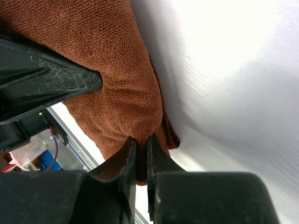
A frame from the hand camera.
Input: Does the end effector have to travel left to line up with the brown towel at (x=116, y=70)? True or false?
Output: True
Input: What is the forward (approach-axis) distance from the jaw tips to the brown towel at (x=116, y=70)? I need it in inches. Tell me briefly.
Output: Looks like 0.6 inches.
